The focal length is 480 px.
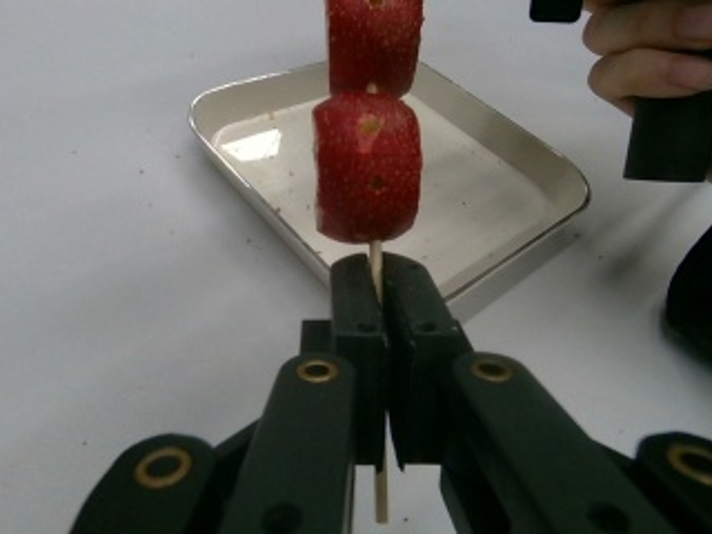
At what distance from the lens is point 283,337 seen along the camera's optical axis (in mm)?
166

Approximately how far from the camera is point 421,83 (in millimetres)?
286

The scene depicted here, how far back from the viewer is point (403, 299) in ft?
0.286

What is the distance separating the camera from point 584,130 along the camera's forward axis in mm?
311

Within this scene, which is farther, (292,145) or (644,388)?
(292,145)

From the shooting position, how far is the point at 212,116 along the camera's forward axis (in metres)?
0.225

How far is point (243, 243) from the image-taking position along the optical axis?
0.628 ft

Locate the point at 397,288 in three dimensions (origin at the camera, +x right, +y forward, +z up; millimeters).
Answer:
(7, 91, -4)

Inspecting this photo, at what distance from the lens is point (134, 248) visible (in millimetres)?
178

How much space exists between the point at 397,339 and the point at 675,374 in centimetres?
16.2

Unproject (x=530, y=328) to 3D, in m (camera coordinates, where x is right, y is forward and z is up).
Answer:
(0.068, 0.193, -0.024)

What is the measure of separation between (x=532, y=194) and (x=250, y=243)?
146 millimetres

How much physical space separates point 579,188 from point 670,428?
0.366 feet

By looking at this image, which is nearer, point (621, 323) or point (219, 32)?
point (621, 323)

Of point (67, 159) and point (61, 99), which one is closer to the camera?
point (67, 159)

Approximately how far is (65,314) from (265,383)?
0.234 feet

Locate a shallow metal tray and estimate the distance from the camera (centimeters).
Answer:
[521, 183], 25.3 centimeters

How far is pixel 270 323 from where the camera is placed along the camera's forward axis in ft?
0.554

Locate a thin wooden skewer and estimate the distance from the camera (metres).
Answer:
(374,261), 0.098 metres
